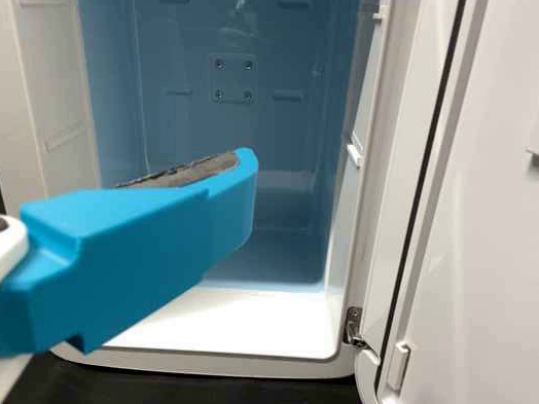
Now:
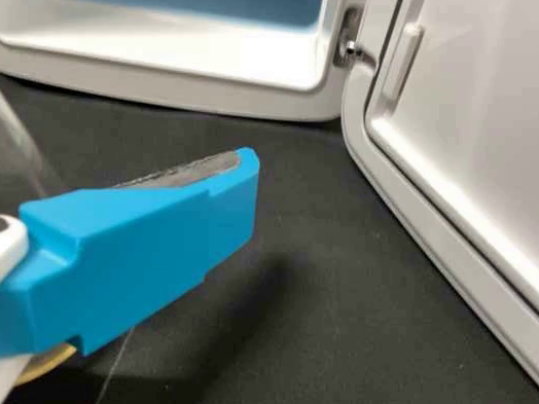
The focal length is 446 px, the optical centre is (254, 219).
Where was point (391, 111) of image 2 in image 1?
[396, 395]
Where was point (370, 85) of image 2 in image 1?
[377, 373]
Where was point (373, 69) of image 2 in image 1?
[377, 360]
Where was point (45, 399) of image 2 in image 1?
out of view
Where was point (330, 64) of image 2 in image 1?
[341, 341]
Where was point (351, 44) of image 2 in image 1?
[356, 336]
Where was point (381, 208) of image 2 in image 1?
out of view
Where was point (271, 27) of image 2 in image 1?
[286, 288]
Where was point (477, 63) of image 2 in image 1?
[453, 390]
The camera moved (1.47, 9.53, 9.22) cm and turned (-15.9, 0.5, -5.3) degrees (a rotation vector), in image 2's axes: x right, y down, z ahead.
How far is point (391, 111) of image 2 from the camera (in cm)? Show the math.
In image 1: (396, 395)
Lens distortion: small
With the camera's turn undone = (396, 395) rotated by (15.9, -0.5, 5.3) degrees = (372, 274)
Disparity in y = 274 - 111 = 163 px
Pixels from centre = 274 - 219 = 55 px
Depth = (focal length · move down - pixels from centre · move ahead) / disparity = (446 · 9.53 - 55 · 9.22) / 163 = (4250.38 - 507.1) / 163 = 3743.28 / 163 = 23.0 cm
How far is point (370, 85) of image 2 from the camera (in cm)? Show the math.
In image 1: (377, 373)
Lens distortion: small
With the camera's turn undone = (377, 373) rotated by (15.9, -0.5, 5.3) degrees = (358, 253)
Disparity in y = 253 - 85 = 168 px
Pixels from centre = 253 - 219 = 34 px
Depth = (focal length · move down - pixels from centre · move ahead) / disparity = (446 · 9.53 - 34 · 9.22) / 168 = (4250.38 - 313.48) / 168 = 3936.9 / 168 = 23.4 cm
